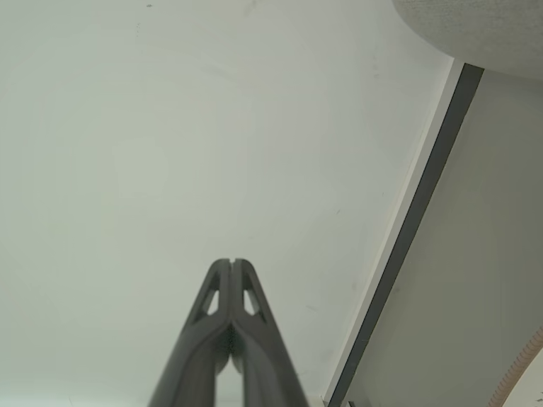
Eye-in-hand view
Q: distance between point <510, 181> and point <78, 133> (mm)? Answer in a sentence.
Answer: The real-world distance between point <510, 181> and point <78, 133> is approximately 749 mm.
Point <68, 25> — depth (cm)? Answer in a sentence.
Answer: The z-distance from the camera to point <68, 25> is 55.0 cm.
